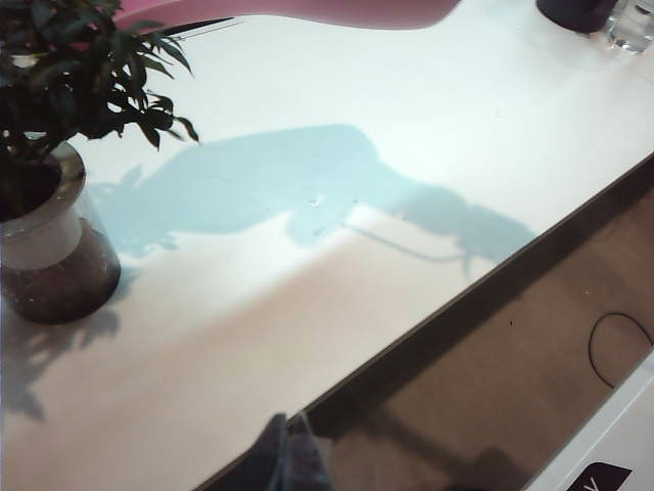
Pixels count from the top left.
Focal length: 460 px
Question: If the potted plant near (74, 71) were shoved straight away from the pink handle near (407, 17), which way would it slide in the camera's view, left or right?
[A] left [B] right
Answer: A

Question: Suppose a bug flipped the camera feed horizontally. Would the potted plant near (74, 71) then show up to the right or left of the pink handle near (407, 17)?
[A] right [B] left
Answer: A

